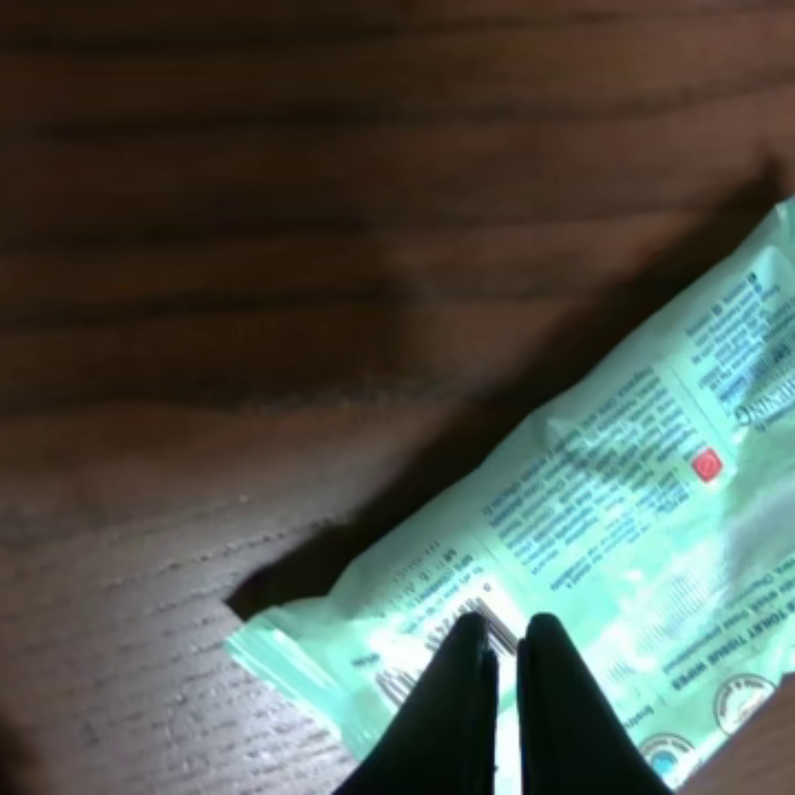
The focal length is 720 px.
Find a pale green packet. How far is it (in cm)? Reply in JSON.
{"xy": [654, 511], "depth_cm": 12.9}
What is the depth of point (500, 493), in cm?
12.5
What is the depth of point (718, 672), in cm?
13.4
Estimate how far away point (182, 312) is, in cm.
11.8
